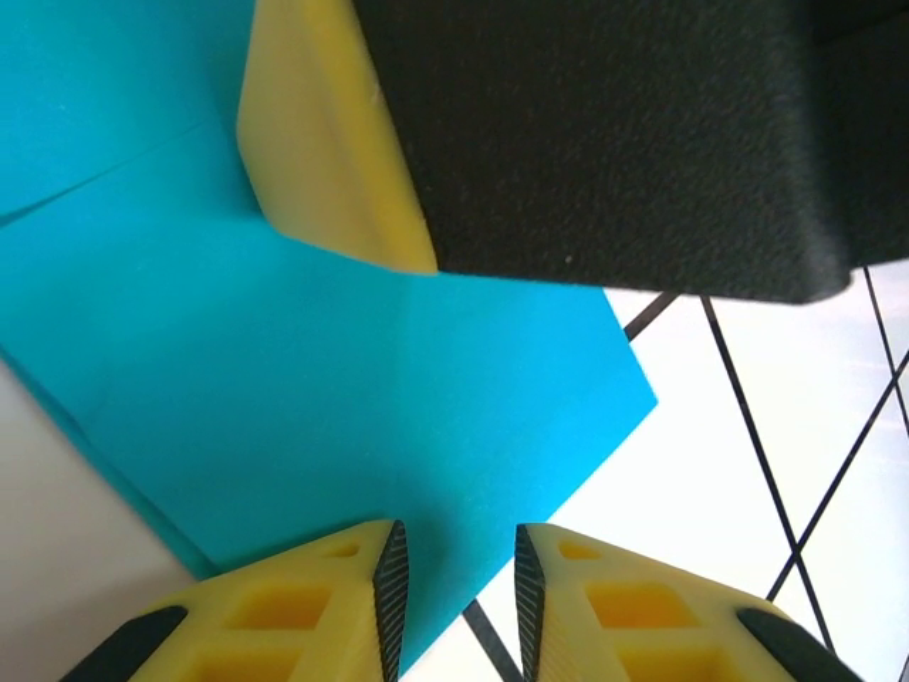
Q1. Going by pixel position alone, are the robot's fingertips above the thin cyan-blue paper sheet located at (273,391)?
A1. no

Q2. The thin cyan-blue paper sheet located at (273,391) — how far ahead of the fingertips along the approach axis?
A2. 5 millimetres

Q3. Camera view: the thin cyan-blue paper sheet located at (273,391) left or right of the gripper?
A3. left

